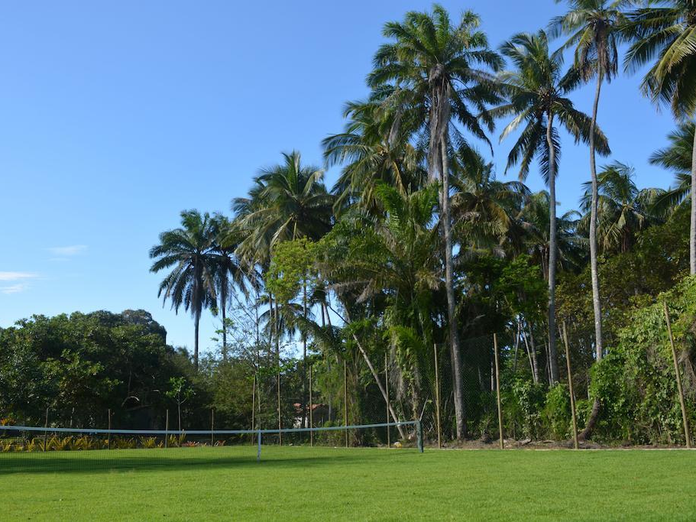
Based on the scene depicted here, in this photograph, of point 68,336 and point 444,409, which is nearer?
point 444,409

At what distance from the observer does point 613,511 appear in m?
5.84

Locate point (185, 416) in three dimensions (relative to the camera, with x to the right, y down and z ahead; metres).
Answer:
(-9.44, 9.01, 39.41)

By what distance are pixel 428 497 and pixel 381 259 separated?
16372mm

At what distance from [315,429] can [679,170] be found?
21760mm

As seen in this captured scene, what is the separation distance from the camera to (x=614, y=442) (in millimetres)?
16215

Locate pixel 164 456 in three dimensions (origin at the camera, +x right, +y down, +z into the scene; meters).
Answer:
(-5.63, 6.01, 20.87)

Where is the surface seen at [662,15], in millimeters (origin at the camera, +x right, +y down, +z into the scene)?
(10527, -8222, 22347)

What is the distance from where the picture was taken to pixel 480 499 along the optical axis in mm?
7095

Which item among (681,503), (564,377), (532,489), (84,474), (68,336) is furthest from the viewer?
(68,336)

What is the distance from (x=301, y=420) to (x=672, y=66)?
20.6 m

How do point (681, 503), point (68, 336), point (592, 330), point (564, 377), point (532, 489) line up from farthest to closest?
point (68, 336)
point (564, 377)
point (592, 330)
point (532, 489)
point (681, 503)

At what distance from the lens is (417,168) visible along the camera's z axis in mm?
30788

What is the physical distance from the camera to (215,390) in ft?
123

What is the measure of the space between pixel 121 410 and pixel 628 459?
105ft

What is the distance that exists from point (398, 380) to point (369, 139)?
40.5ft

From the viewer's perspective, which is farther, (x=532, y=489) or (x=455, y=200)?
(x=455, y=200)

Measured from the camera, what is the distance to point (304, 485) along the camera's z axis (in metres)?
9.42

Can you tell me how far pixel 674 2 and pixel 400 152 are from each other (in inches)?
490

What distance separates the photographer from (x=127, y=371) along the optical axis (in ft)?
128

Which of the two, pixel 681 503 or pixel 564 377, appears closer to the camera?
pixel 681 503

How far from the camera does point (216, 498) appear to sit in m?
8.05

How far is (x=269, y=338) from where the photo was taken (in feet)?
125
